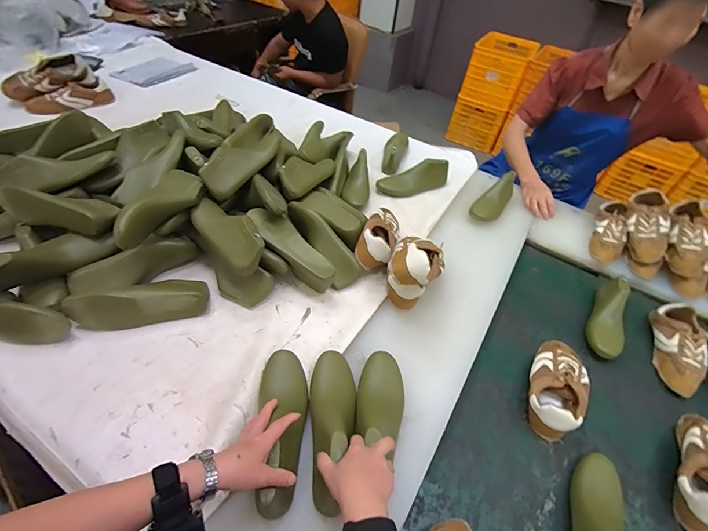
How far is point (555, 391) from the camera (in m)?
0.684
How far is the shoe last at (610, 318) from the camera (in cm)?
85.0
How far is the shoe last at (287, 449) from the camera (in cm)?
56.0
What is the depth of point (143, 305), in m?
0.659
